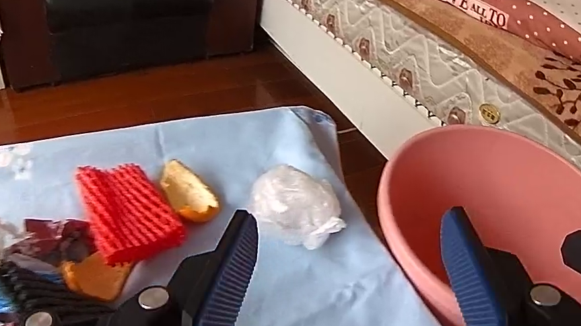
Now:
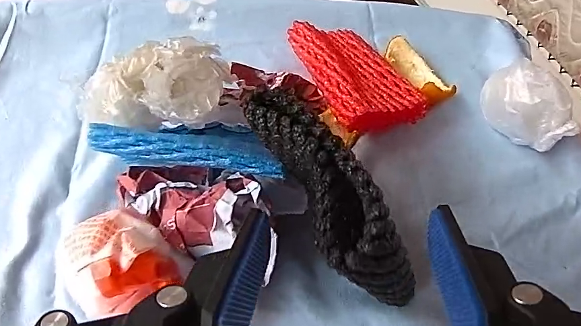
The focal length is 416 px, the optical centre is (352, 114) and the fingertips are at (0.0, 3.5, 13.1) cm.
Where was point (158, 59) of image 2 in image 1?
out of view
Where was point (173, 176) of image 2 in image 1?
out of view
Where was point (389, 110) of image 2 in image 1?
[143, 243]
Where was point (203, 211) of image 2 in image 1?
out of view
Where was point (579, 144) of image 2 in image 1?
[362, 232]
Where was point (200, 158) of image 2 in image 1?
out of view
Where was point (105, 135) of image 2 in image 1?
out of view
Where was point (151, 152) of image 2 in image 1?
out of view
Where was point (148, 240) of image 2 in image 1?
out of view
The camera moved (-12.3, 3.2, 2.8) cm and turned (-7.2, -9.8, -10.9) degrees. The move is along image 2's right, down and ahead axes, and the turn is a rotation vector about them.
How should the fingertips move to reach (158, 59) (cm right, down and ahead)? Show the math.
In image 1: out of view, so can't triangulate
Estimated depth ≈ 17.0 cm
Right of the camera ≈ -8.6 cm
Down from the camera ≈ -2.4 cm
Offset = (right, down, depth) − fingertips = (-8.6, -2.4, 17.0) − (0.0, 3.5, 13.1) = (-8.6, -5.9, 3.9) cm
Would closing now pinch that exact spot? no
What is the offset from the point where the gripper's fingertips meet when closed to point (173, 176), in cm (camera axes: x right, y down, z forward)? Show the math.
In image 1: out of view, so can't triangulate
Estimated depth ≈ 17.0 cm
Right of the camera ≈ -7.9 cm
Down from the camera ≈ 2.7 cm
Offset = (right, down, depth) − fingertips = (-7.9, 2.7, 17.0) − (0.0, 3.5, 13.1) = (-7.9, -0.8, 3.9) cm
Would closing now pinch that exact spot? no
